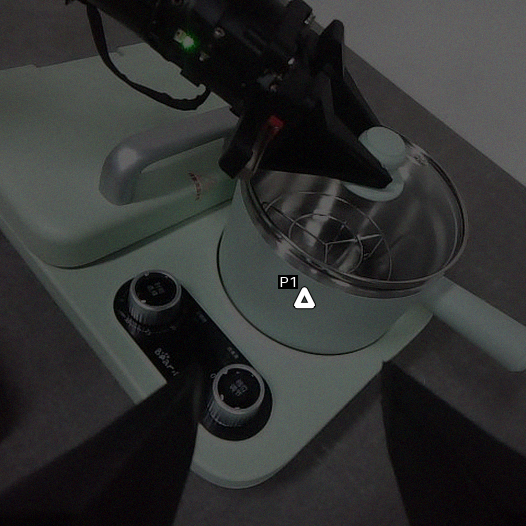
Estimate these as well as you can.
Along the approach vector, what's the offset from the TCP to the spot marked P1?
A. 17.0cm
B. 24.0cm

A

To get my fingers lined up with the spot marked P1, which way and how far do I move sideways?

right: 0.8cm

